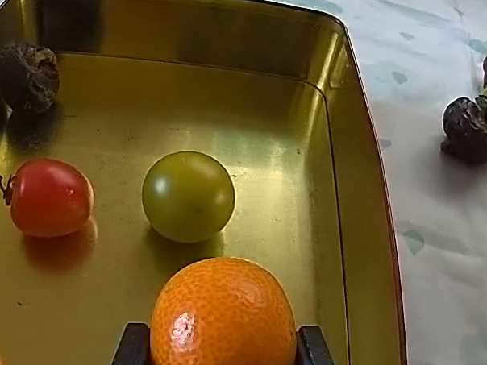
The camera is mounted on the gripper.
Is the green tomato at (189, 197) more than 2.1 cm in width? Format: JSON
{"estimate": true}
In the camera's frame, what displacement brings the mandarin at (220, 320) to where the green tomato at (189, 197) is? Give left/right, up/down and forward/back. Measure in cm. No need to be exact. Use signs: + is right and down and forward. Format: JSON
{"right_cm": -1, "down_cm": -3, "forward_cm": 8}
